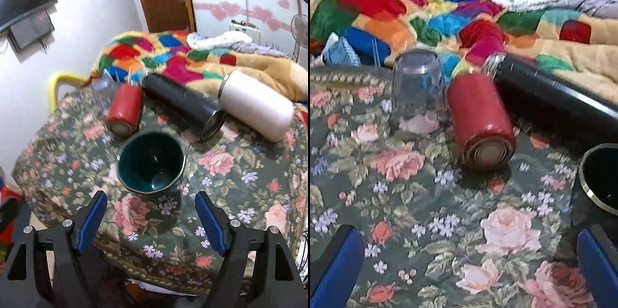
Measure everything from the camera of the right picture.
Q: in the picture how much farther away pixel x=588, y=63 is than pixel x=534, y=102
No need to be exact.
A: My estimate is 33 cm.
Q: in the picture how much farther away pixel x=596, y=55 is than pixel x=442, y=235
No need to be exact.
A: My estimate is 41 cm.
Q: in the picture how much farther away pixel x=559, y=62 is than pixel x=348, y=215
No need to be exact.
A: My estimate is 40 cm.
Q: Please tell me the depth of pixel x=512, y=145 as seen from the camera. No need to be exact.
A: Roughly 33 cm from the viewpoint.
